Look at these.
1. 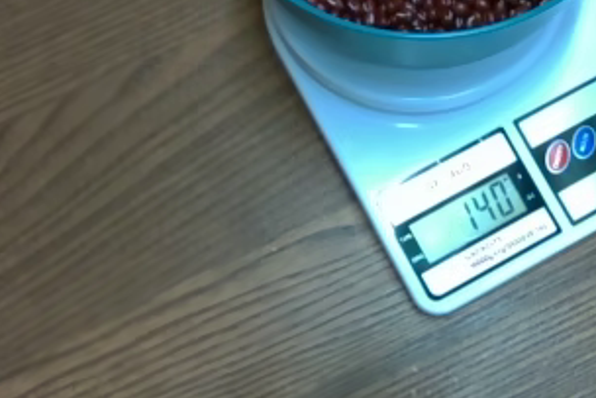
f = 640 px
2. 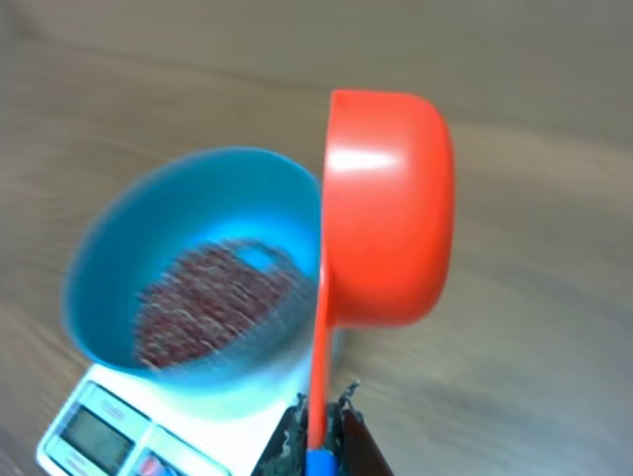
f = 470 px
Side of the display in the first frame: right.
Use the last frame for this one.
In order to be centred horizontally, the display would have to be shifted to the right.
